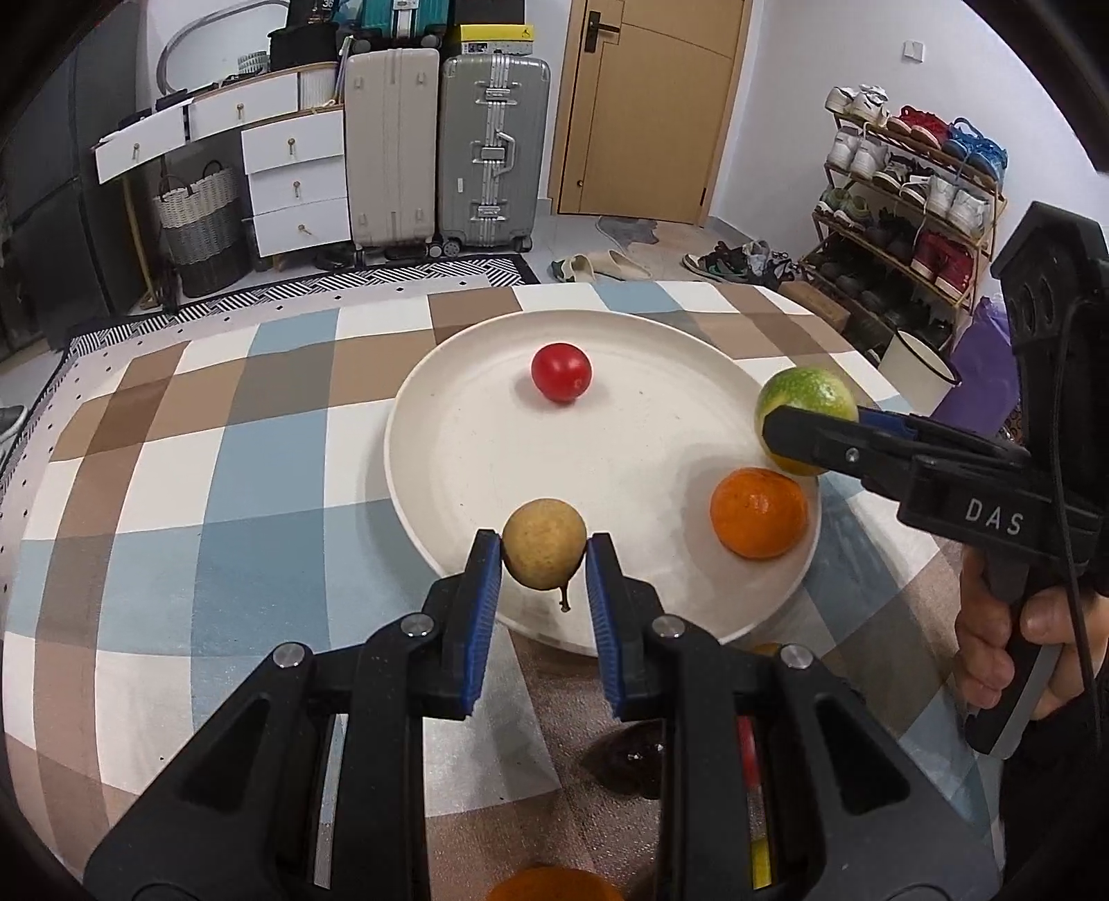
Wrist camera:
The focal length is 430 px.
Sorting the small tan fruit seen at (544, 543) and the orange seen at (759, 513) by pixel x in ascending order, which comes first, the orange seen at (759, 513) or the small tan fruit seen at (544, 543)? The small tan fruit.
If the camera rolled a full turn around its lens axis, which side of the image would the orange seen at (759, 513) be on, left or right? Right.
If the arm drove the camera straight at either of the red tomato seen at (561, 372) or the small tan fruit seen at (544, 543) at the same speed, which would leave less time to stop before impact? The small tan fruit.
